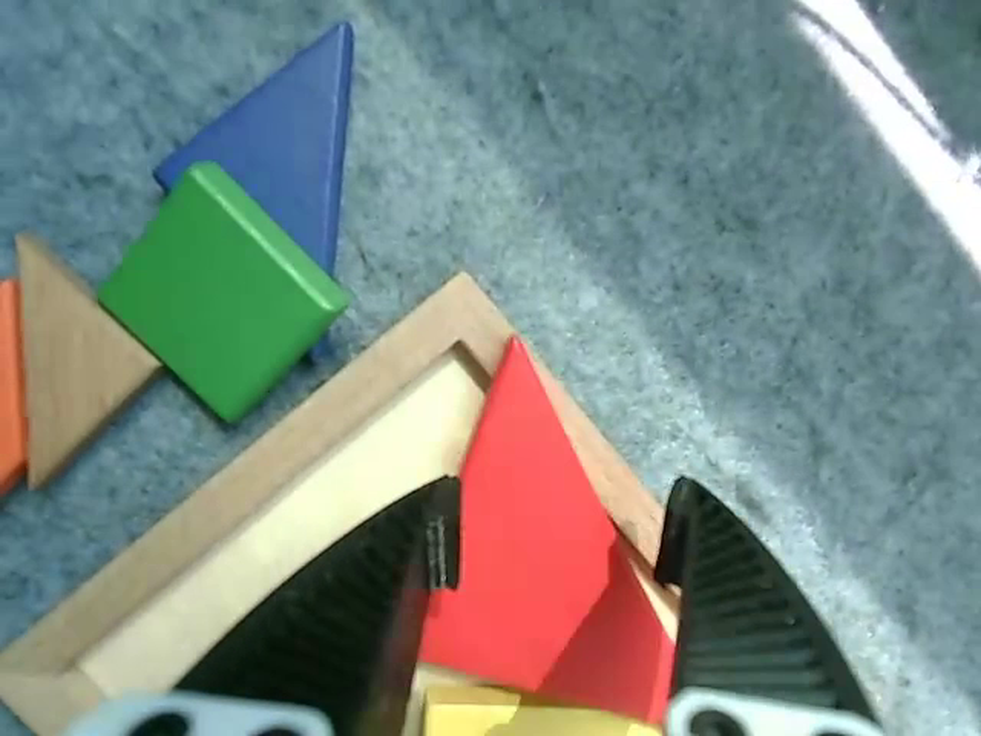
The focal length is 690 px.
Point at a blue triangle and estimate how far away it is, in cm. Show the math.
Location: (276, 129)
Edges: (196, 135), (345, 149)
Span in pixels = sqrt((345 - 196)^2 + (149 - 135)^2) = 150 px
True span: about 2.7 cm
Depth = focal length * true span / span in pixels = 690 * 2.7 / 150 = 12.4 cm
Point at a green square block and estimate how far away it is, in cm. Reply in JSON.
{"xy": [224, 292], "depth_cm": 12.4}
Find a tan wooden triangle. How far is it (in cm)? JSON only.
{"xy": [71, 361], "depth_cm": 12.9}
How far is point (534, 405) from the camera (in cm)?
13.8
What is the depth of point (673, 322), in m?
0.152
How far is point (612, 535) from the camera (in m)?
0.143
